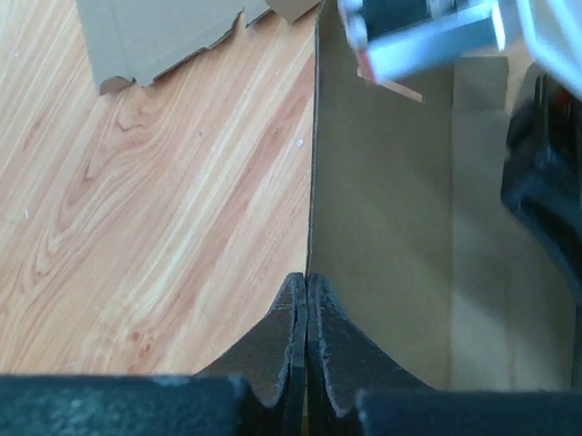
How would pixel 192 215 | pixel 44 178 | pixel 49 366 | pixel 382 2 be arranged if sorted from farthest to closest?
pixel 44 178
pixel 49 366
pixel 192 215
pixel 382 2

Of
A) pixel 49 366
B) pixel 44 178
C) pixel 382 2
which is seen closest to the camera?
pixel 382 2

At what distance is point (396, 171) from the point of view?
0.194m

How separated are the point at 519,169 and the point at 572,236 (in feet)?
0.076

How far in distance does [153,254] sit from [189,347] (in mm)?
59

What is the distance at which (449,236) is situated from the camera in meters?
0.217

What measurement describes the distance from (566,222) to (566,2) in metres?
0.048

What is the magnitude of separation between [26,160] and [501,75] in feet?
1.017

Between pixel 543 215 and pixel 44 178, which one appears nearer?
pixel 543 215

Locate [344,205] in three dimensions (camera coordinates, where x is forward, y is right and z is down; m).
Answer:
(0.171, 0.019, -0.004)

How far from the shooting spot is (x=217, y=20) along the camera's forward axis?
297 mm

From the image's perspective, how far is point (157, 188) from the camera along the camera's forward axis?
29.9cm

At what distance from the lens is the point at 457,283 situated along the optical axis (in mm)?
214

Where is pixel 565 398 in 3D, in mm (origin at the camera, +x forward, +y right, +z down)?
(32, 18, 12)

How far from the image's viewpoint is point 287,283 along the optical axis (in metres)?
0.137

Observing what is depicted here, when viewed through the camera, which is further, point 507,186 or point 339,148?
point 339,148

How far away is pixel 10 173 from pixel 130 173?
0.365 feet

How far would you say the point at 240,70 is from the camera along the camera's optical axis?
0.286 metres

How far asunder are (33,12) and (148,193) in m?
0.191

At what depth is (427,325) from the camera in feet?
0.660

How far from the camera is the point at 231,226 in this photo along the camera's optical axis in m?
0.272

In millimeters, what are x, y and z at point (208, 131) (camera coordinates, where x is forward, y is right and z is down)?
(289, -47, -50)

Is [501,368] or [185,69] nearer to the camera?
[501,368]
